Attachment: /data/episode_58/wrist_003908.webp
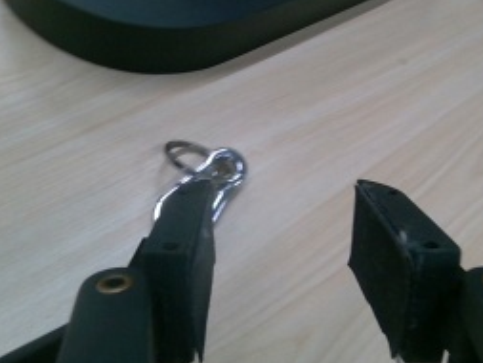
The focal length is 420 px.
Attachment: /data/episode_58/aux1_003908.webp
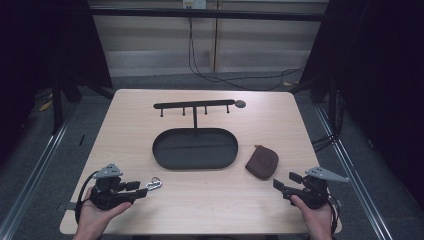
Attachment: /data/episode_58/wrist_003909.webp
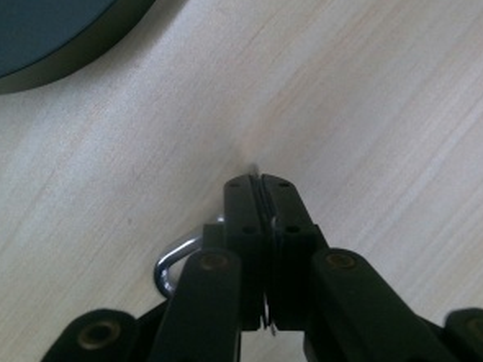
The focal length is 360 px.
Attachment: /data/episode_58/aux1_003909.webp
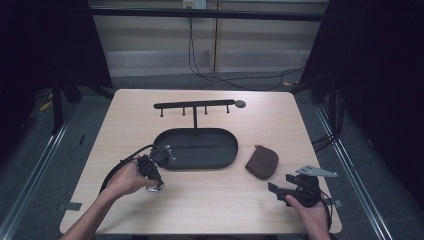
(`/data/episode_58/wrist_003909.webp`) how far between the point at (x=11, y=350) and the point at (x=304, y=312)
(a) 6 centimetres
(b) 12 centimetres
b
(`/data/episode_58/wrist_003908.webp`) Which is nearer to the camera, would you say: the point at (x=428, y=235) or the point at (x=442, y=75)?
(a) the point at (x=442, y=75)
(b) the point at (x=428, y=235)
b
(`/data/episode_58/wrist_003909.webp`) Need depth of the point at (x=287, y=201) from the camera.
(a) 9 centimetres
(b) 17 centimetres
a
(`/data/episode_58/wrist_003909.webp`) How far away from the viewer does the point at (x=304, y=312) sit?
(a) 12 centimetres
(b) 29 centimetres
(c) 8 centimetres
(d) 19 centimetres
c
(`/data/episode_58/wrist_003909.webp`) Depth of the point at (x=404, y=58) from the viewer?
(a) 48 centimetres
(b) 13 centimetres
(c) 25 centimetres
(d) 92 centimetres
b
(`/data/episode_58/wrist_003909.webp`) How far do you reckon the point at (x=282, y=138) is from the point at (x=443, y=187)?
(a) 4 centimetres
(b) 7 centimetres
b
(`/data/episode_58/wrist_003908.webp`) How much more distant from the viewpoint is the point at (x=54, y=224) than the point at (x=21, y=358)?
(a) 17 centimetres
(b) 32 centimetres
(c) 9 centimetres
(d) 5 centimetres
c
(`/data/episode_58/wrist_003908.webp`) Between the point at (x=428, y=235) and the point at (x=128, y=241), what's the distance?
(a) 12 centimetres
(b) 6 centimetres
a
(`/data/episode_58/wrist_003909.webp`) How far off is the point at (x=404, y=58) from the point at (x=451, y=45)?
2 centimetres
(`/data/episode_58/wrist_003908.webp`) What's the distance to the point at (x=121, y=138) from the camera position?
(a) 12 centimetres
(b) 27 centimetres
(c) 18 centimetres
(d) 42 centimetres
c
